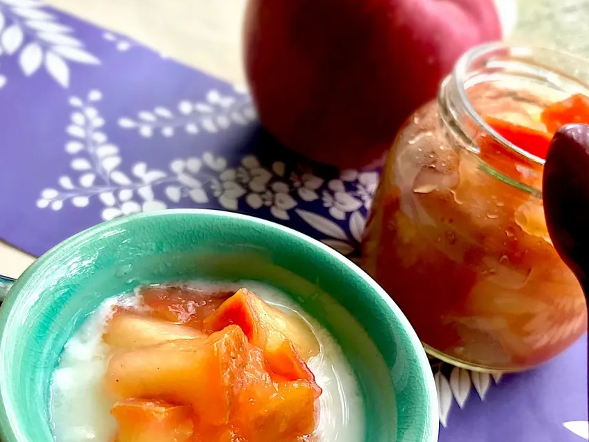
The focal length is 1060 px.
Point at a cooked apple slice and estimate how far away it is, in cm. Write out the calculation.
Location: (183, 372)
Edge pixels: (105, 377), (243, 367)
Size in pixels = sqrt((243 - 105)^2 + (377 - 367)^2) = 138 px
Actual size ≈ 3.2 cm
Distance from the camera = focal length * actual size / size in pixels = 1060 * 3.2 / 138 = 24.6 cm
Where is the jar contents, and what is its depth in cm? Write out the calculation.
Location: (479, 228)
Edge pixels: (477, 368), (481, 83)
Size in pixels = sqrt((481 - 477)^2 + (368 - 83)^2) = 285 px
Actual size ≈ 8.6 cm
Distance from the camera = focal length * actual size / size in pixels = 1060 * 8.6 / 285 = 32.0 cm
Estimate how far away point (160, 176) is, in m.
0.391
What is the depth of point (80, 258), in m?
0.267
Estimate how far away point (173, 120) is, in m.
0.423
